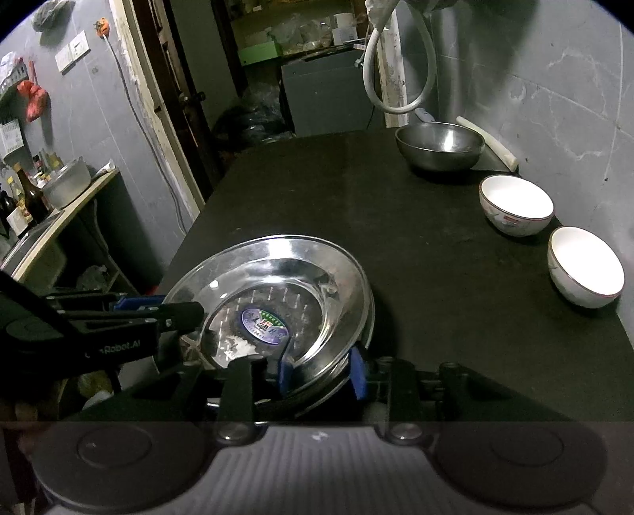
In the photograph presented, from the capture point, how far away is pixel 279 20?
1.380 meters

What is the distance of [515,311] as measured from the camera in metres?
0.212

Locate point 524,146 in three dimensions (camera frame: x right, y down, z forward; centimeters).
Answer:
(28.7, -17.6, 32.1)

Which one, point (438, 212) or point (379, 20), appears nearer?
point (438, 212)

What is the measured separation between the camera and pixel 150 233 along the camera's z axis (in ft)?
3.522

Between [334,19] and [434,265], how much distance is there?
193.7cm

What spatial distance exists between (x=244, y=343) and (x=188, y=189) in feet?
3.033

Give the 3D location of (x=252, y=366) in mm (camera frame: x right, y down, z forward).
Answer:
(-22, 30, 88)

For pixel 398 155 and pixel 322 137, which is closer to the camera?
pixel 398 155

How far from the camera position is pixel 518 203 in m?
0.276

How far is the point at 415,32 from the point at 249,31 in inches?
59.79

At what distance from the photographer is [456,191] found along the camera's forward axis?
0.353m

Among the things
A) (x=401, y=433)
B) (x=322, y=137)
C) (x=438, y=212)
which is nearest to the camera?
(x=401, y=433)

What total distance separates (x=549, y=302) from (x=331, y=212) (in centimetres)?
26.3

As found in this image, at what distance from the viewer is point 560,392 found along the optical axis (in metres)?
0.152

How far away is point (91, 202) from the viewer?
810 mm

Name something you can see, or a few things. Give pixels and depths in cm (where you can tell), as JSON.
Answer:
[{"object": "side counter", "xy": [60, 206]}, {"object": "white stick", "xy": [487, 139]}, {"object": "steel bowl", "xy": [440, 145]}, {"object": "plates", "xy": [277, 277], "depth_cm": 22.8}]

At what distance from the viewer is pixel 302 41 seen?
1.485m
